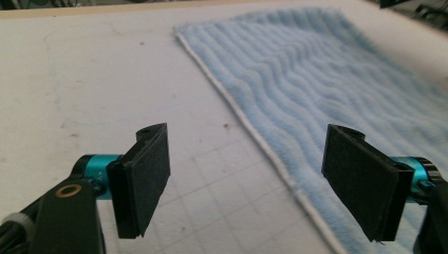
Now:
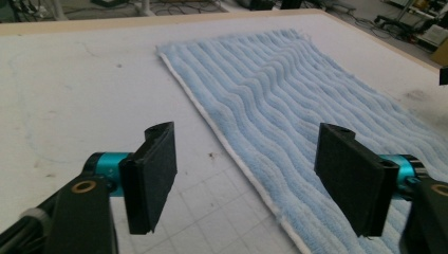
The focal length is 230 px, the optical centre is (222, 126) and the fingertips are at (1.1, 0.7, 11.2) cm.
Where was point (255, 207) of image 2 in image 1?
[268, 177]
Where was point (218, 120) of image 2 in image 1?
[236, 94]
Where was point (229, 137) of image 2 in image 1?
[246, 111]
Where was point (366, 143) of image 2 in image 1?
[394, 124]
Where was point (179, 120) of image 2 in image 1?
[195, 92]
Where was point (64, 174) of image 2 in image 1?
[87, 134]
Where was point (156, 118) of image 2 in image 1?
[174, 90]
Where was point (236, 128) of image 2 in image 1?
[253, 103]
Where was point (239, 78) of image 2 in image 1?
[257, 57]
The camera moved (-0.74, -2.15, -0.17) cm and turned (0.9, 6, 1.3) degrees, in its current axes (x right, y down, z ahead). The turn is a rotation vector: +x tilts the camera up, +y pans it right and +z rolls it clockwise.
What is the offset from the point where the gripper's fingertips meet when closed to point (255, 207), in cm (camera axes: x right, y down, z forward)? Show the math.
In image 1: (268, 177)
Lens distortion: small
Without the rotation = (268, 177) rotated by (-0.9, -6, -1.3) degrees = (245, 179)
Shift in y = 179 - 207 = -28 px
Pixels from centre = 179 - 126 = 53 px
Depth = (focal length * move down - pixels from centre * move ahead) / shift = (230 * (-2.15) - 53 * (-0.17)) / (-28) = (-494.5 - (-9.01)) / (-28) = -485.49 / (-28) = 17.3 cm
Right of the camera = (x - centre x) * depth / focal length = (255 - 222) * 17.3 / 230 = 2.5 cm
Down from the camera = (y - centre y) * depth / focal length = (207 - 126) * 17.3 / 230 = 6.1 cm
Offset = (right, down, depth) - fingertips = (2.5, 6.1, 17.3) - (1.1, 0.7, 11.2) = (1.4, 5.4, 6.1) cm
Between the fingers? no
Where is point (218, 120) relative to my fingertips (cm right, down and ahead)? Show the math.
In image 1: (236, 94)
Lens distortion: small
Without the rotation = (236, 94) rotated by (-0.9, -6, -1.3) degrees = (211, 98)
Shift in y = 98 - 120 = -22 px
Pixels from centre = 98 - 126 = -28 px
Depth = (focal length * move down - pixels from centre * move ahead) / shift = (230 * (-2.15) - (-28) * (-0.17)) / (-22) = (-494.5 - 4.76) / (-22) = -499.26 / (-22) = 22.7 cm
Right of the camera = (x - centre x) * depth / focal length = (218 - 222) * 22.7 / 230 = -0.4 cm
Down from the camera = (y - centre y) * depth / focal length = (120 - 126) * 22.7 / 230 = -0.6 cm
Offset = (right, down, depth) - fingertips = (-0.4, -0.6, 22.7) - (1.1, 0.7, 11.2) = (-1.5, -1.3, 11.5) cm
Between the fingers? no
